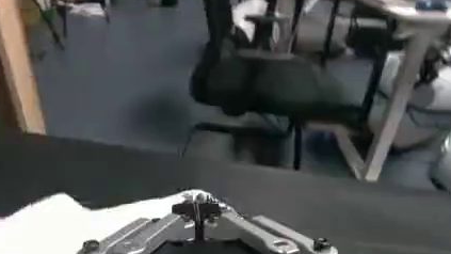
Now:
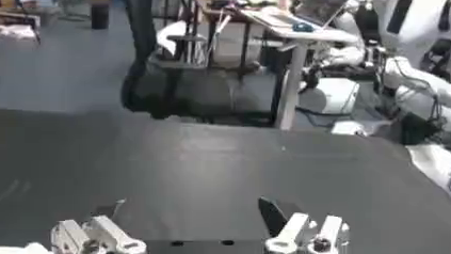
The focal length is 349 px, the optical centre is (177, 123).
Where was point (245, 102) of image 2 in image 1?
[333, 96]
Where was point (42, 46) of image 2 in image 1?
[111, 25]
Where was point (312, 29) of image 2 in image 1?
[445, 7]
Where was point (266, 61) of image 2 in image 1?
[352, 42]
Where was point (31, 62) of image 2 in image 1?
[99, 42]
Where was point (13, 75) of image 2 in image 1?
[81, 55]
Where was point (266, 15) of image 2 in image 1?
out of view
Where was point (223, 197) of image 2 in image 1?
out of view
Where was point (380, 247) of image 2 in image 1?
out of view
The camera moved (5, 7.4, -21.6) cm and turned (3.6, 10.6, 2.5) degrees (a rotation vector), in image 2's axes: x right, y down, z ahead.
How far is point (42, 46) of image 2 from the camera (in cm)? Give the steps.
Same point in image 1: (111, 25)
Lens distortion: small
Without the rotation = (111, 25) rotated by (-3.6, -10.6, -2.5) degrees = (39, 48)
Shift in x = 39 − 42 = -3 px, too small to triangulate
Depth ≈ 400.6 cm
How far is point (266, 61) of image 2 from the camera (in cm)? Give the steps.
Same point in image 1: (352, 42)
Lens distortion: small
Without the rotation = (352, 42) rotated by (-3.6, -10.6, -2.5) degrees = (273, 64)
Shift in x = 273 − 266 = 7 px, too small to triangulate
Depth ≈ 375.4 cm
